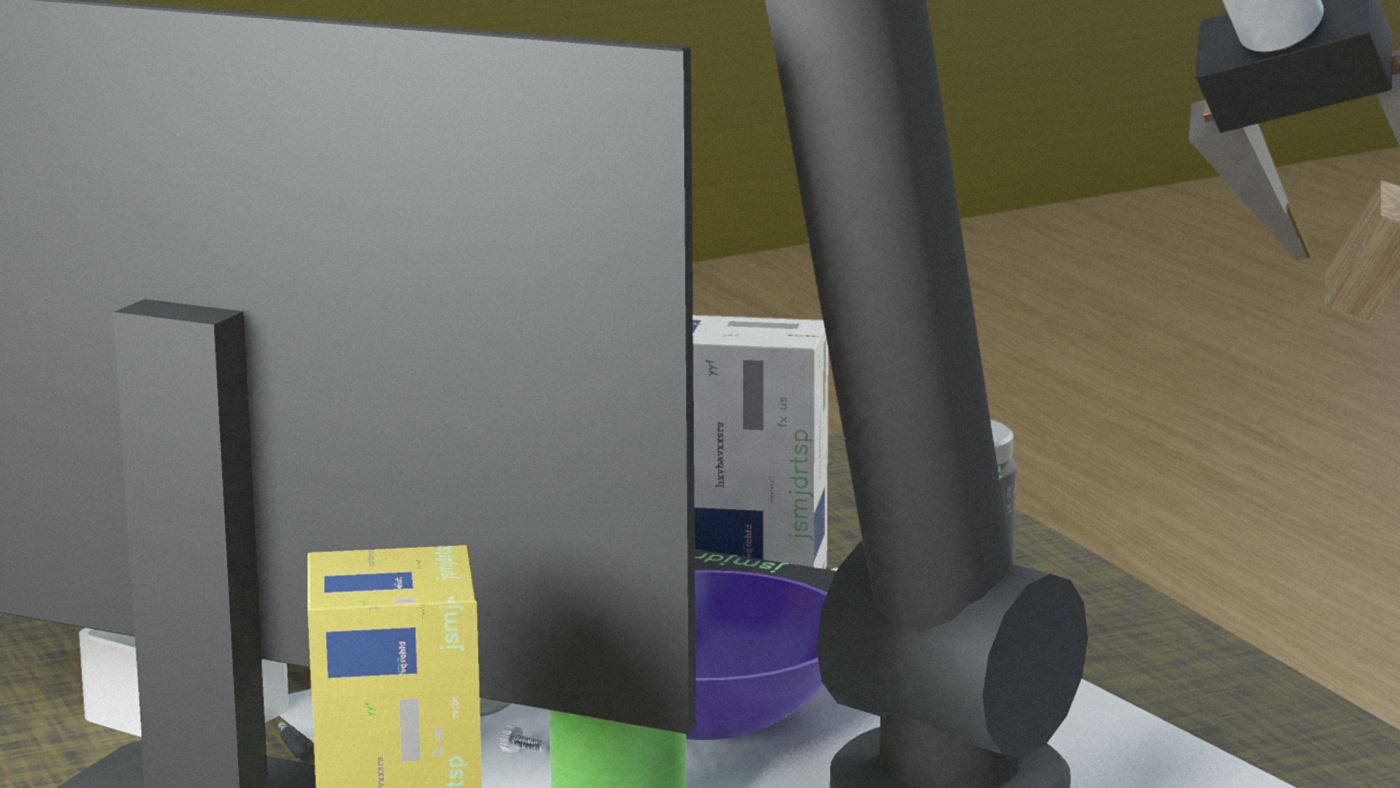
Q1. between the bolt at [517, 740] and the spot at pixel [574, 334] which is further from camera
A1. the bolt at [517, 740]

Q2. Find which of the spot at pixel [911, 577] and the spot at pixel [757, 479] lies farther from the camera.
A2. the spot at pixel [757, 479]

Q3. Depth estimate for the plug at [294, 742], please. Give it in cm.
A3. roughly 162 cm

Q4. Report the depth value at the spot at pixel [651, 660]. Give it in cm.
A4. roughly 138 cm

